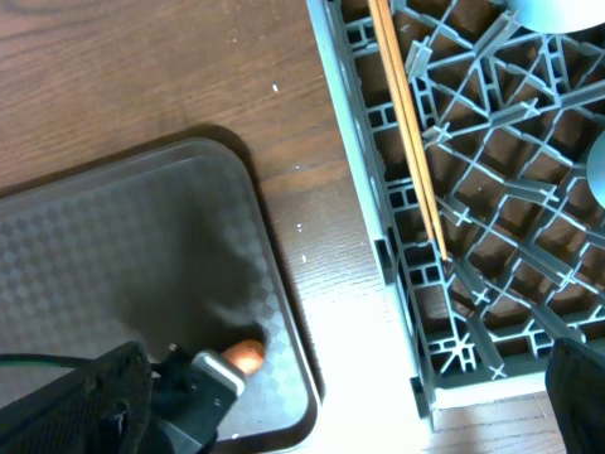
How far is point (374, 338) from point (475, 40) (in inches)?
10.33

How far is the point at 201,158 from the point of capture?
373 mm

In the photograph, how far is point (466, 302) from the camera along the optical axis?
338 mm

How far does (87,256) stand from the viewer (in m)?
0.414

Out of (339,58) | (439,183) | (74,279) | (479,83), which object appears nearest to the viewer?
(339,58)

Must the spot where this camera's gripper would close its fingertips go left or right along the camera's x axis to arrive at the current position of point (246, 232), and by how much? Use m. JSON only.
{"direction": "left", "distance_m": 0.058}

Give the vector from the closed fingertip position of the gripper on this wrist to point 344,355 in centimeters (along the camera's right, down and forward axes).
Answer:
(3.1, 8.4, 28.3)

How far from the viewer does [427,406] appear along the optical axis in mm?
269

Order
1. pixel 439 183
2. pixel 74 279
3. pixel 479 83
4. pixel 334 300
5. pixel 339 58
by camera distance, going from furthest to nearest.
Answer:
pixel 74 279 > pixel 334 300 > pixel 439 183 > pixel 479 83 > pixel 339 58

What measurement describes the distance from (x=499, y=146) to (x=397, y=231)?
0.106 meters

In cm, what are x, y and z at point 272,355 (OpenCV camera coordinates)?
(-2.7, 12.0, 38.9)

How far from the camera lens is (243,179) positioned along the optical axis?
367 mm

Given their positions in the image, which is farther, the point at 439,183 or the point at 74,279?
the point at 74,279

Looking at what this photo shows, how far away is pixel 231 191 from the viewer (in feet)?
1.221

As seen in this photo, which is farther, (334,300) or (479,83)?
(334,300)

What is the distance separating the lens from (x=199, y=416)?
0.289 meters

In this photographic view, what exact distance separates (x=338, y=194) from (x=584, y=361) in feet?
0.934

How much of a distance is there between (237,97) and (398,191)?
161mm

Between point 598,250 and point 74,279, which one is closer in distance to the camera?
point 598,250

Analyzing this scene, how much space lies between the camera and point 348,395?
38.3 centimetres

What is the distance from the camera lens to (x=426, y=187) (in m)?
0.313

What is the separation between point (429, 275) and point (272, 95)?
202 mm

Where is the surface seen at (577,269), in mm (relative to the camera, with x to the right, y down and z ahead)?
(227, 35, 316)

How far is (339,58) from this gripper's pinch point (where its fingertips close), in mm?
212

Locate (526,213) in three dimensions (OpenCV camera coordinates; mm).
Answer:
(182, -11, 317)

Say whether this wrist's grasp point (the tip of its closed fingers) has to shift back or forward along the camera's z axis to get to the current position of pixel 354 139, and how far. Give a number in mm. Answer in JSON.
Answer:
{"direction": "forward", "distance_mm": 150}

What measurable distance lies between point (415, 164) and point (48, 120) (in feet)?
1.113
